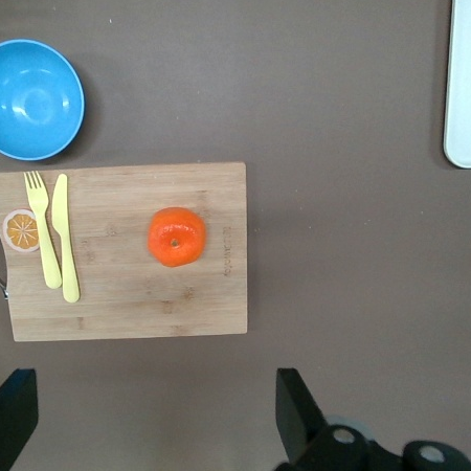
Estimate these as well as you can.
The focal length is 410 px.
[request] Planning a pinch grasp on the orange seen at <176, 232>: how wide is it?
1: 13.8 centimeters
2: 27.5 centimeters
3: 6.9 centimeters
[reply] 3
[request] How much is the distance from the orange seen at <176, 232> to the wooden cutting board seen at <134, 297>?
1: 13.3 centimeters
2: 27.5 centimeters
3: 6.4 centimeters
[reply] 1
